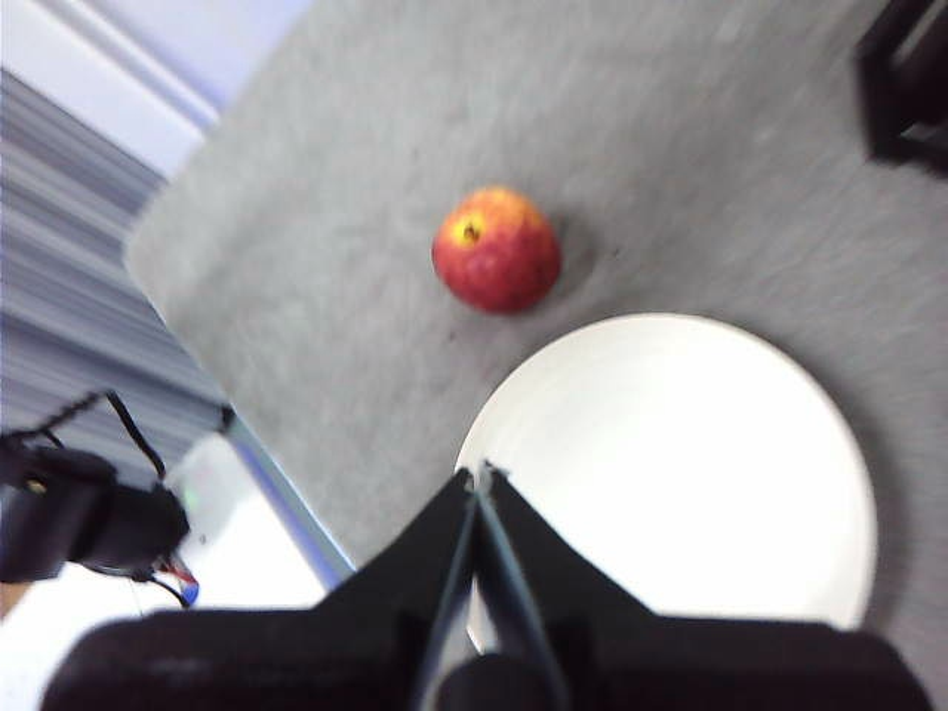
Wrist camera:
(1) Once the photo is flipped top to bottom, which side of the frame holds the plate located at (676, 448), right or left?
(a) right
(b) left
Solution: (a) right
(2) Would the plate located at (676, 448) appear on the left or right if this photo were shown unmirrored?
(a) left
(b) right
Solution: (b) right
